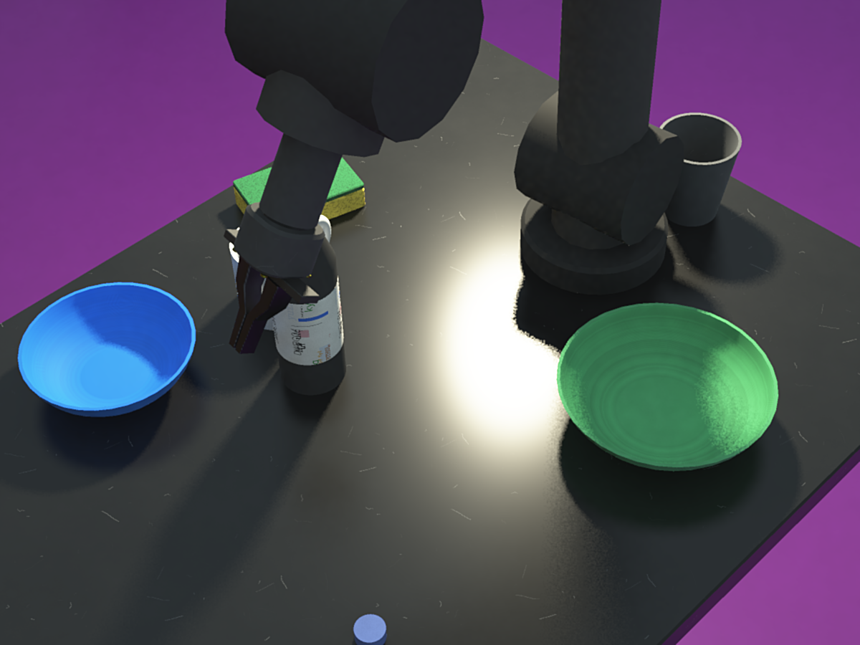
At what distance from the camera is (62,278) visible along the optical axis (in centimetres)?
264.3

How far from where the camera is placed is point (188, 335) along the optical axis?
1.253 meters

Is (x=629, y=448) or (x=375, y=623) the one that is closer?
(x=375, y=623)

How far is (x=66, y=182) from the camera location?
9.320 ft

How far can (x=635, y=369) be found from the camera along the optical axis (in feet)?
4.106

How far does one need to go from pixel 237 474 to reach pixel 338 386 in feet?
0.420

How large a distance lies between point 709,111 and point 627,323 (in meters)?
1.816

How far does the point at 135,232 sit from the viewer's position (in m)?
2.730

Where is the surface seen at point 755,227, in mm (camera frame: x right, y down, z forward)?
(326, -95, 1388)

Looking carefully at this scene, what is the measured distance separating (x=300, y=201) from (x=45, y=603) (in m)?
0.429

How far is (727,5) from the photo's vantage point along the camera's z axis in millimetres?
3244

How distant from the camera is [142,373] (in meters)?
1.261

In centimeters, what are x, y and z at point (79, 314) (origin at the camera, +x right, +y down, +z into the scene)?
(-32.4, -0.7, 128.6)

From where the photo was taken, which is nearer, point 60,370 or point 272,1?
point 272,1

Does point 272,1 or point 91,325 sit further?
point 91,325

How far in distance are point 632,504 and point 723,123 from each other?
424 mm

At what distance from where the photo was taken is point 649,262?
51.82 inches

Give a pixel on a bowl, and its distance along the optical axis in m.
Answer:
[666, 386], 1.238 m
